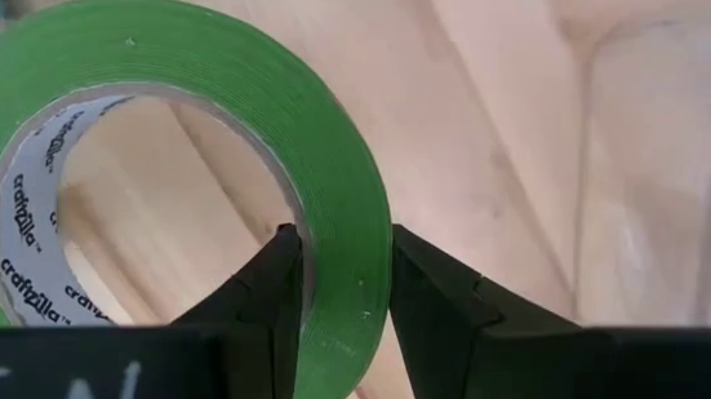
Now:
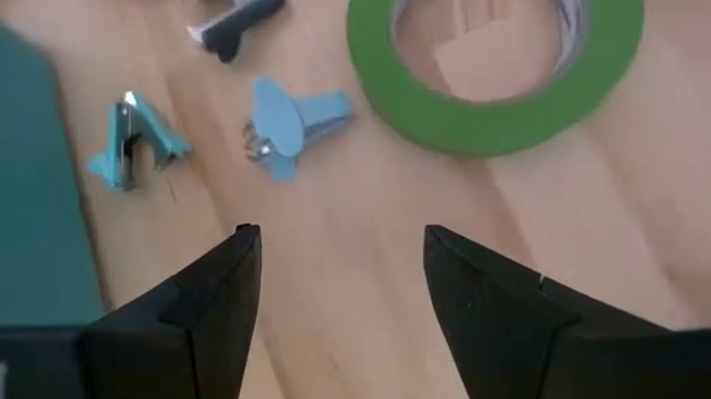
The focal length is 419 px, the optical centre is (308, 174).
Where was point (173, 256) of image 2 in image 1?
hidden
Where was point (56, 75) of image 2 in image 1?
out of view
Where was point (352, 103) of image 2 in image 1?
out of view
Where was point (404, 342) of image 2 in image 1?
hidden
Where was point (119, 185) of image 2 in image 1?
out of view
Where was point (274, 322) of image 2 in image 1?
[208, 136]
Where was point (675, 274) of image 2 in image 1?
[568, 27]
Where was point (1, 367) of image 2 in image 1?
on the gripper
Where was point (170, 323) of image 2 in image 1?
on the gripper
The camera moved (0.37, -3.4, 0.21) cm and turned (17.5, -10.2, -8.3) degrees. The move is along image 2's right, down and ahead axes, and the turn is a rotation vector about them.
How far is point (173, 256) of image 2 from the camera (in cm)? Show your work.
Match in image 1: hidden, so can't triangulate
Estimated depth ~ 23.3 cm
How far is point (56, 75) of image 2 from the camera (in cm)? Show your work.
Match in image 1: out of view, so can't triangulate
Estimated depth ~ 26.1 cm
